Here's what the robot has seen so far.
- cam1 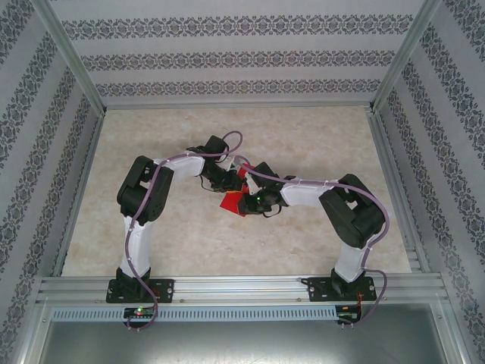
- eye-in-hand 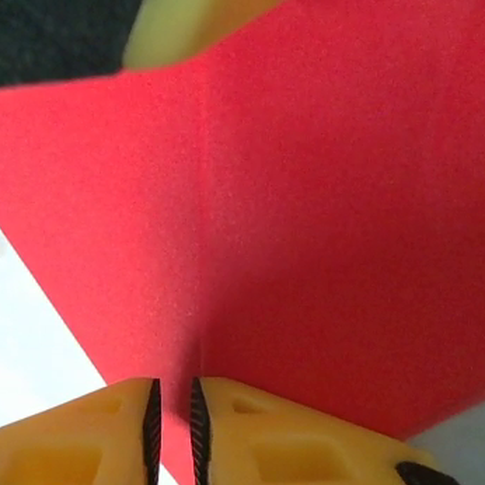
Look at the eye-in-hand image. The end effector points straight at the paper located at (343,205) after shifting 22 millimetres to the right and 39 millimetres up.
